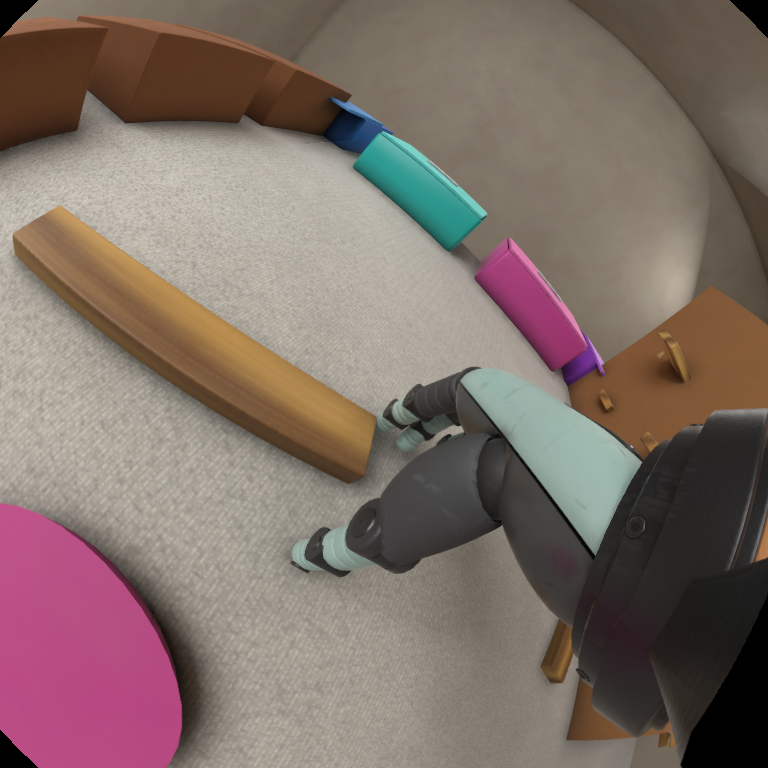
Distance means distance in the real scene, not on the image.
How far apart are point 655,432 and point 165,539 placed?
23.96 inches

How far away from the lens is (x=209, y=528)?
118 mm

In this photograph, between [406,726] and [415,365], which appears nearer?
[406,726]

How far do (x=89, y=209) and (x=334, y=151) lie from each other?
1.872 feet

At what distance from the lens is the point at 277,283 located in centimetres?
22.9

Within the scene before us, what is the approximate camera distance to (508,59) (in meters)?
1.227

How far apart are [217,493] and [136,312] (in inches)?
4.05

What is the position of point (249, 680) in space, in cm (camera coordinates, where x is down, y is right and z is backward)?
(13.3, -6.0, -8.5)

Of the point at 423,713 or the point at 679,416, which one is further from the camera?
the point at 679,416

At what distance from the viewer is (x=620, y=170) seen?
1409 millimetres

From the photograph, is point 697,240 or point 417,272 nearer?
point 417,272

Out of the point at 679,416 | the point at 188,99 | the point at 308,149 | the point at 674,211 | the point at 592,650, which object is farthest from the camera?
the point at 674,211

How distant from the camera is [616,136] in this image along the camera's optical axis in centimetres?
127.0

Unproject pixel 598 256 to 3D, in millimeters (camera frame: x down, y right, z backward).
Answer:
(-975, 1640, -1848)

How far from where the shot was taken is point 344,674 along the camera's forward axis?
110mm

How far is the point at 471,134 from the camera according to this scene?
1707mm

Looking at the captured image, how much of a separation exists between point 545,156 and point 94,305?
255.0cm

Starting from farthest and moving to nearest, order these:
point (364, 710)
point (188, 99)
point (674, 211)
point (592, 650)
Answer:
point (674, 211) → point (188, 99) → point (364, 710) → point (592, 650)

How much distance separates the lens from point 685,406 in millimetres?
340

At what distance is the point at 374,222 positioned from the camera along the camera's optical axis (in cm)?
42.6

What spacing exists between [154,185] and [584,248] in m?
2.555

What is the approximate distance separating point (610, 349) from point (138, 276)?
293.8 cm

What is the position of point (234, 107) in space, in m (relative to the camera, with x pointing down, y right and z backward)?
(-0.446, -0.241, -0.319)
